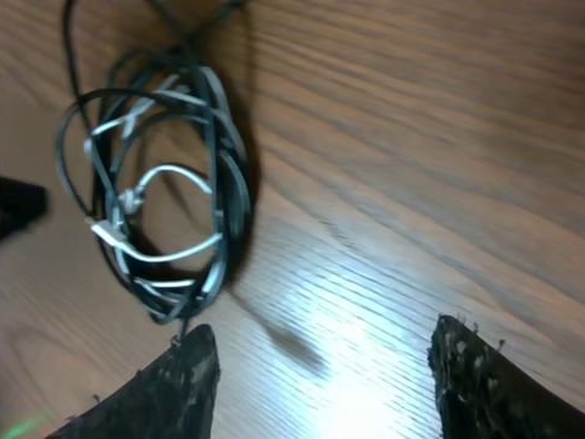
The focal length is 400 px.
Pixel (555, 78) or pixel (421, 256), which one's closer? pixel (555, 78)
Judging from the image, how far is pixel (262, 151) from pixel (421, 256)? 104 millimeters
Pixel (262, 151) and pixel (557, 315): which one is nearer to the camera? pixel (557, 315)
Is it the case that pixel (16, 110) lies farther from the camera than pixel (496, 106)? yes
